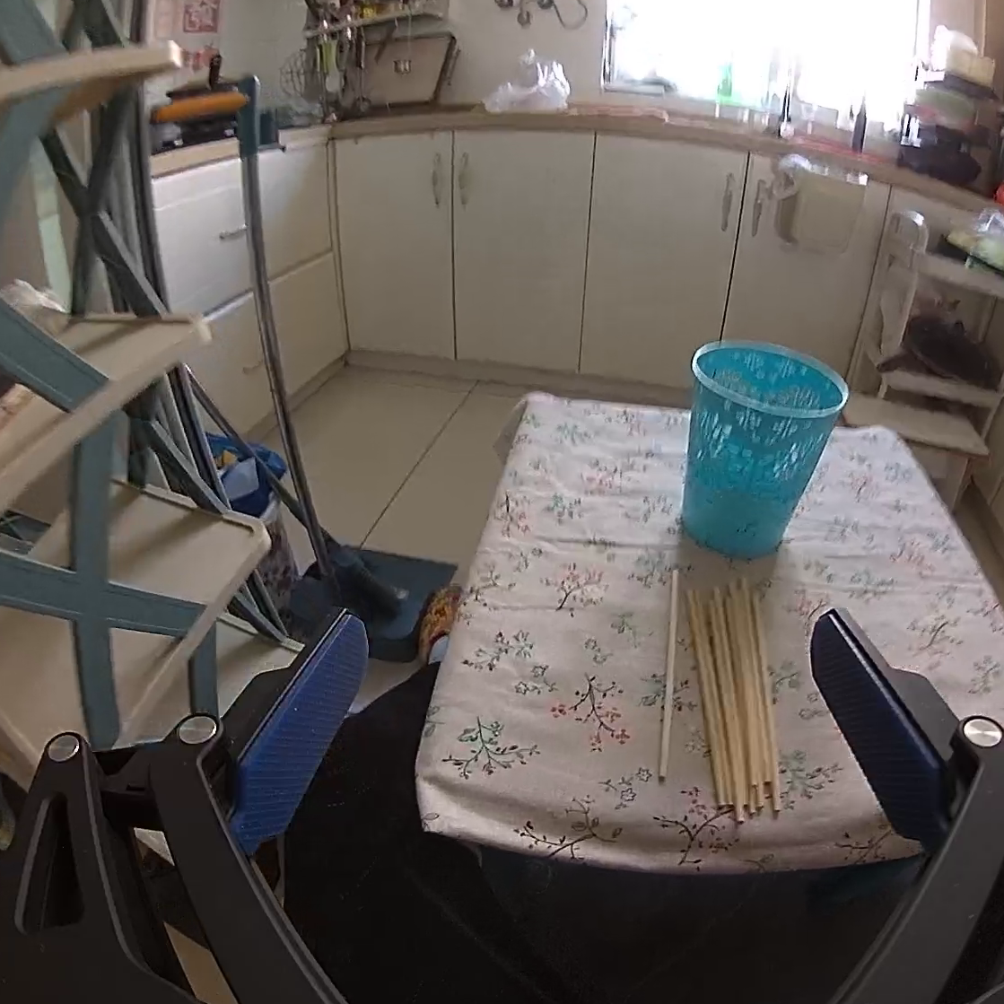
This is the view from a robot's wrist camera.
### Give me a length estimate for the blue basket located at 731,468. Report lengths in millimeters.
195 mm

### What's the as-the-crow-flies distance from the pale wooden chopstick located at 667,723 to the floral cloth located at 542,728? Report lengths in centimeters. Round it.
8 cm

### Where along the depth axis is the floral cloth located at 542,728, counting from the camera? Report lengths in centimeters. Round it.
33 cm

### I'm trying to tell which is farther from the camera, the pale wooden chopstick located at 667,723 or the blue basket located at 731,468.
The blue basket

